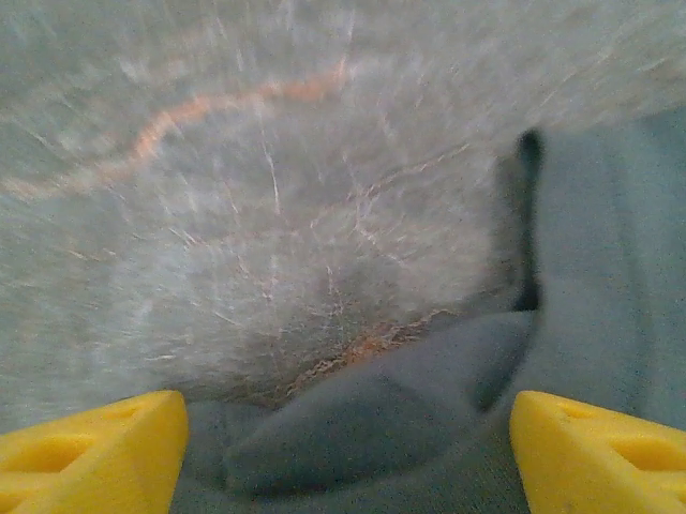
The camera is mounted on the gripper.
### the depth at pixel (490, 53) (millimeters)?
157 millimeters

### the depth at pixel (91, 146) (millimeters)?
157 millimeters

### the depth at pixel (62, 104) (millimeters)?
158 millimeters

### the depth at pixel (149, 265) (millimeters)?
152 millimeters

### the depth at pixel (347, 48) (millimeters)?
158 millimeters

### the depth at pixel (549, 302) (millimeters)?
117 millimeters

